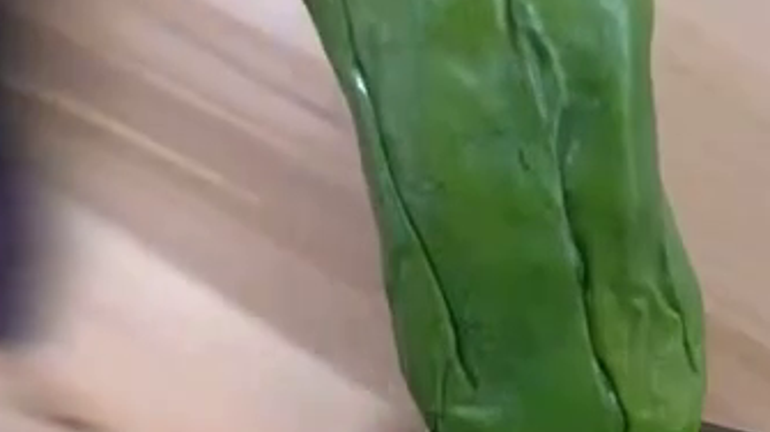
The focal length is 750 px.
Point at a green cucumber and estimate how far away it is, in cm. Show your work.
Position in the image: (516, 283)
Opposite edges: (397, 340), (699, 292)
Apparent size = √((699 - 397)² + (340 - 292)²) = 306 px
Actual size ≈ 3.5 cm
Distance from the camera = focal length · actual size / apparent size = 750 · 3.5 / 306 = 8.6 cm
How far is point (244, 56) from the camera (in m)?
0.14
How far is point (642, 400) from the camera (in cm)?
8.5
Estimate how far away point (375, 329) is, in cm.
15.2
